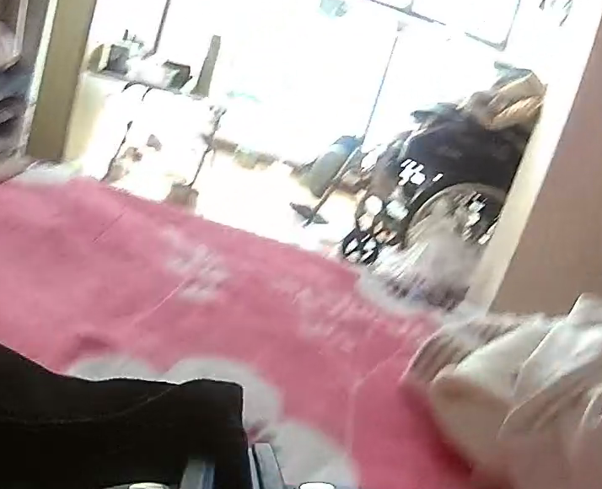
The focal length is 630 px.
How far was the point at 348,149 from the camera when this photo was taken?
8.407 ft

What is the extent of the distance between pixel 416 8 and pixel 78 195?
278.4 cm

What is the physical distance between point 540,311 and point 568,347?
1232 mm

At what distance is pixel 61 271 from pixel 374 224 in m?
1.869

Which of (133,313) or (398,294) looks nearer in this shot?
(133,313)

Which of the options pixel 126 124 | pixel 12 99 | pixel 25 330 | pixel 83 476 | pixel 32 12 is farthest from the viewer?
pixel 126 124

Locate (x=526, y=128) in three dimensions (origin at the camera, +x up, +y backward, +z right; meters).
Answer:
(0.390, -1.966, 0.741)

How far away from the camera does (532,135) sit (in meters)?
1.877

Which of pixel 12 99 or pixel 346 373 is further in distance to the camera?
pixel 12 99

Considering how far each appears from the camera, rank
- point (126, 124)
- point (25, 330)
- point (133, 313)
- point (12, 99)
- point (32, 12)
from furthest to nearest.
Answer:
point (126, 124) → point (32, 12) → point (12, 99) → point (133, 313) → point (25, 330)

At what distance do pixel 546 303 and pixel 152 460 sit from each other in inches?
66.30

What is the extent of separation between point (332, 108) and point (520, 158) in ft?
4.779

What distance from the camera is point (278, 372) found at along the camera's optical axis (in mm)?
547

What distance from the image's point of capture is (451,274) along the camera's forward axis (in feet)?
6.359

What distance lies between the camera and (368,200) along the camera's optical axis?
94.79 inches

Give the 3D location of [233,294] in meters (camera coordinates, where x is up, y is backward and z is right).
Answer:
(-0.052, -0.661, -0.071)

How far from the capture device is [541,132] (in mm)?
1803

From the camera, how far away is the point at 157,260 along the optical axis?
2.240ft

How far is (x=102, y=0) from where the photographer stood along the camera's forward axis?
1988 millimetres

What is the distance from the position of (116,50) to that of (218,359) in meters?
1.993

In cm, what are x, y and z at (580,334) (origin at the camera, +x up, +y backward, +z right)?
(-7.4, -52.9, 25.4)

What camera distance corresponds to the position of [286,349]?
587 millimetres

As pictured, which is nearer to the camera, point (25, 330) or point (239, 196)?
point (25, 330)
